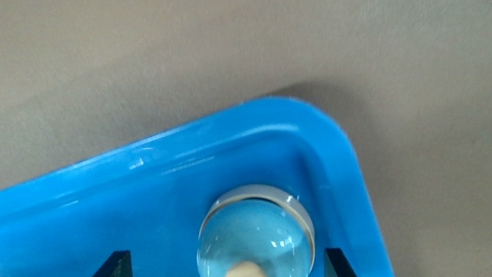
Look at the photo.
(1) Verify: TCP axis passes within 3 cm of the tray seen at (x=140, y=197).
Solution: no
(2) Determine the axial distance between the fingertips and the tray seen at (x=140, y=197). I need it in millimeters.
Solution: Something like 37 mm.
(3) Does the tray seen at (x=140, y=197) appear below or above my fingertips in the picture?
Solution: The tray seen at (x=140, y=197) appears above the fingertips in the picture.
